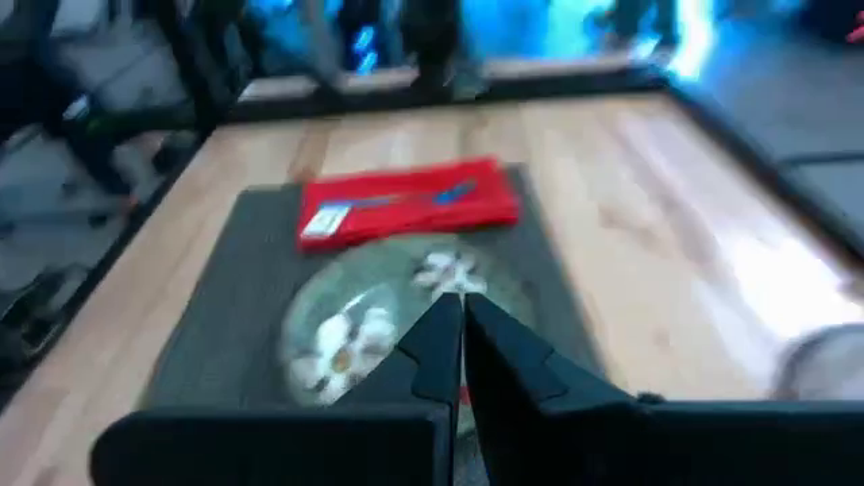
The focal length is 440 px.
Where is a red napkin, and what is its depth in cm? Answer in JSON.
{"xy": [411, 203], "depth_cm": 50.4}
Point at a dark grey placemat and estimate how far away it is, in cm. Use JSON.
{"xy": [203, 292], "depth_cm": 43.9}
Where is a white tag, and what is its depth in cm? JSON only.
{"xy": [324, 222], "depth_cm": 48.7}
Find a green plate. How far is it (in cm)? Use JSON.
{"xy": [354, 331], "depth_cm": 37.8}
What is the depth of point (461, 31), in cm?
69.6
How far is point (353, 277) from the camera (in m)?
0.415
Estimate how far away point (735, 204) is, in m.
0.482
